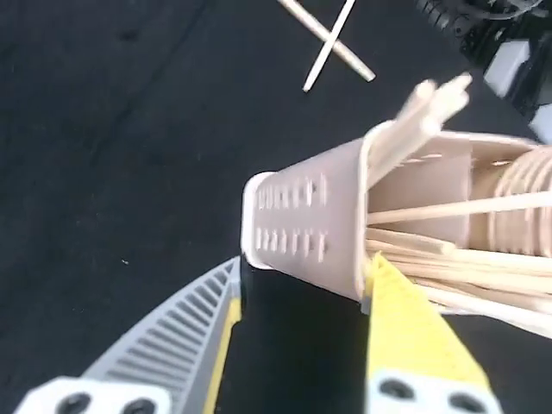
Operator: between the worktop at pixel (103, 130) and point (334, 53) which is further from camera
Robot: Point (334, 53).
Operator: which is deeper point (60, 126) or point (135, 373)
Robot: Point (60, 126).
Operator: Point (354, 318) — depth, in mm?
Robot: 333 mm.
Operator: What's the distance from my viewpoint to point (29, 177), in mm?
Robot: 253 mm.
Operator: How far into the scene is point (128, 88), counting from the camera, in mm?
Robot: 276 mm.
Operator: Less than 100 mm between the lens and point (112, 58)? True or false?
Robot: False.
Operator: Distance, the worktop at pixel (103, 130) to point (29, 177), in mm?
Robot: 55 mm.
